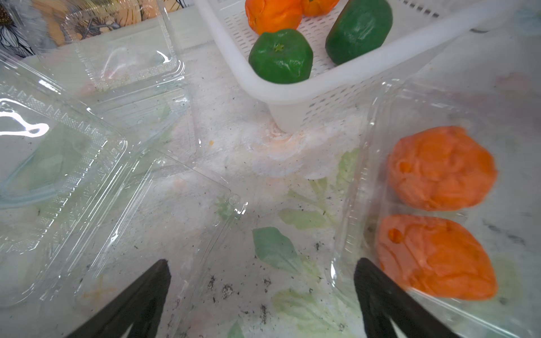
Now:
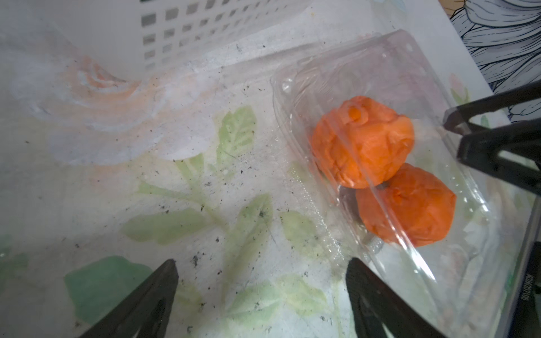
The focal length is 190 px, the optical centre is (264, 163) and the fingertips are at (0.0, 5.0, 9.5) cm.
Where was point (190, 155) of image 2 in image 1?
[318, 177]
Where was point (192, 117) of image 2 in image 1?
[321, 153]
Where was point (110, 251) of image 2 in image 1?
[272, 224]
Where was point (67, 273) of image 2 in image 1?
[253, 228]
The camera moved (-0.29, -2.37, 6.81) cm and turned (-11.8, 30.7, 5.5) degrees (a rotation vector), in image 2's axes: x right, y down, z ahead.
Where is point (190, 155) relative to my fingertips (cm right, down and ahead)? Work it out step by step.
In image 1: (318, 177)
Lens distortion: small
Corrected for the turn = (318, 177) rotated by (11.8, -30.7, -5.5) degrees = (213, 137)
Disparity in x = 213 - 190 = 23 px
Pixels from centre = 213 - 264 = -51 px
Depth = (focal length · move right - pixels from centre · move ahead) / disparity = (190 · (-0.29) - (-51) · 6.81) / 23 = (-55.1 - (-347.31)) / 23 = 292.21 / 23 = 12.7 cm
Right of the camera = (x - centre x) · depth / focal length = (190 - 264) · 12.7 / 190 = -4.9 cm
Down from the camera = (y - centre y) · depth / focal length = (155 - 163) · 12.7 / 190 = -0.5 cm
Offset = (right, down, depth) - fingertips = (-4.9, -0.5, 12.7) - (0.0, 5.0, 9.5) = (-4.9, -5.5, 3.2) cm
Between the fingers? no
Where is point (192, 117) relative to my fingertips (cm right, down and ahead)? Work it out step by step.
In image 1: (321, 153)
Lens distortion: small
Corrected for the turn = (321, 153) rotated by (11.8, -30.7, -5.5) degrees = (213, 112)
Disparity in x = 213 - 192 = 21 px
Pixels from centre = 213 - 264 = -51 px
Depth = (focal length · move right - pixels from centre · move ahead) / disparity = (190 · (-0.29) - (-51) · 6.81) / 21 = (-55.1 - (-347.31)) / 21 = 292.21 / 21 = 13.9 cm
Right of the camera ≈ -5.3 cm
Down from the camera ≈ -3.2 cm
Offset = (right, down, depth) - fingertips = (-5.3, -3.2, 13.9) - (0.0, 5.0, 9.5) = (-5.3, -8.2, 4.4) cm
Between the fingers? no
